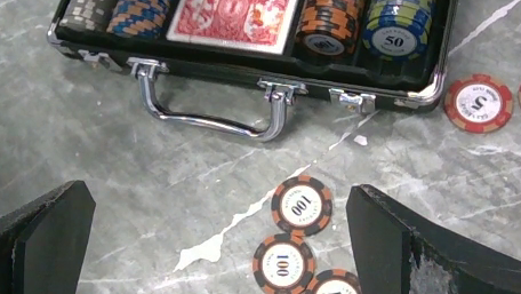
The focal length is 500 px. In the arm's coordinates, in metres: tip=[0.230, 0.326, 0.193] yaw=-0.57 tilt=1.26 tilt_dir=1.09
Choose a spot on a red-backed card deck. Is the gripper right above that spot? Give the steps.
Red-backed card deck: pixel (237, 5)
Where the gripper would land: (309, 265)
Error right in the picture ≈ -0.038 m
Error up in the picture ≈ 0.182 m
Picture right, in the arm's axes = (cos(yaw), sin(yaw)) = (cos(-0.57), sin(-0.57)) = (0.842, -0.540)
Picture up, in the arm's axes = (-sin(yaw), cos(yaw)) = (0.540, 0.842)
Move = error right * picture right + error up * picture up = -0.038 * (0.842, -0.540) + 0.182 * (0.540, 0.842) = (0.066, 0.174) m
Target = tip + move = (0.230, 0.326) + (0.066, 0.174) = (0.296, 0.500) m
Length of the move = sqrt(0.066^2 + 0.174^2) = 0.186 m
Lined up (within 0.02 m)? 0.186 >= 0.02, so no
